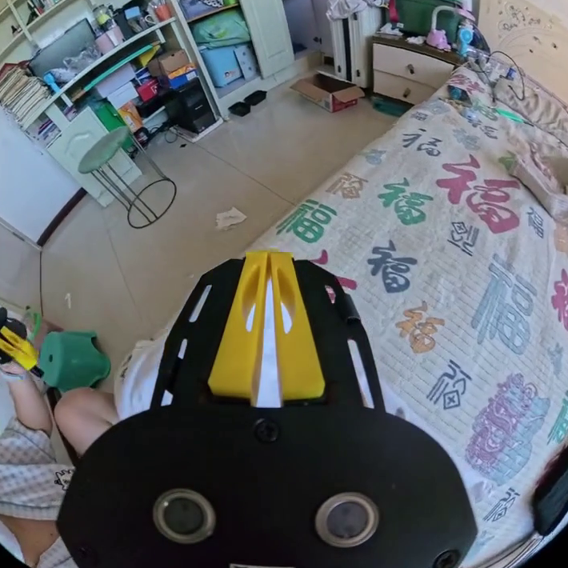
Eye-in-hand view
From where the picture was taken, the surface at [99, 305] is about 98 cm away.
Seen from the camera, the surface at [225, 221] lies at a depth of 102 cm.
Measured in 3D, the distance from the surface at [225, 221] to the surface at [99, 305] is 85 cm.
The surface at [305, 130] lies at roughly 118 cm from the camera.
